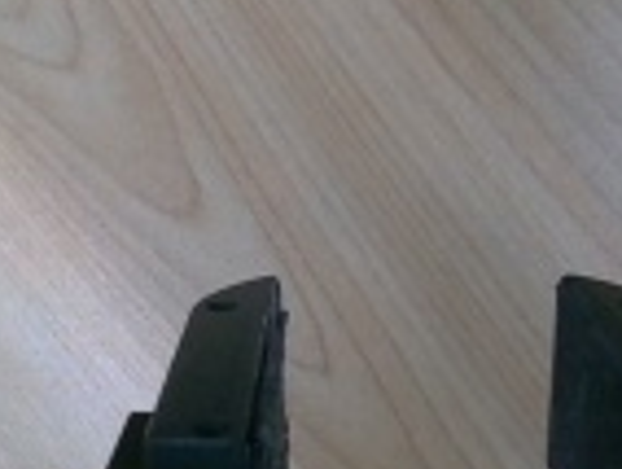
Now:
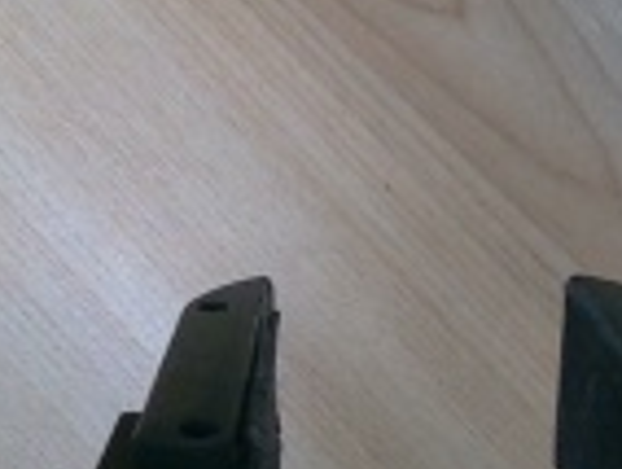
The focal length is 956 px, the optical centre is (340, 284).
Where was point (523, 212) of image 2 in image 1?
out of view
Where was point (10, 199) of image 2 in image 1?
out of view
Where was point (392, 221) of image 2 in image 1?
out of view
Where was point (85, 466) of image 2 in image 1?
out of view
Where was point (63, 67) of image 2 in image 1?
out of view
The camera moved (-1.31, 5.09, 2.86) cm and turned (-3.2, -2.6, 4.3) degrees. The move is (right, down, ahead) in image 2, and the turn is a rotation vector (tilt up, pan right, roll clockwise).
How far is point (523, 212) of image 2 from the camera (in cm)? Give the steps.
In image 1: out of view, so can't triangulate
Depth by eye ≈ 16.1 cm
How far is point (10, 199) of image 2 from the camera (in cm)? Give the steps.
In image 1: out of view, so can't triangulate
Depth by eye ≈ 16.5 cm
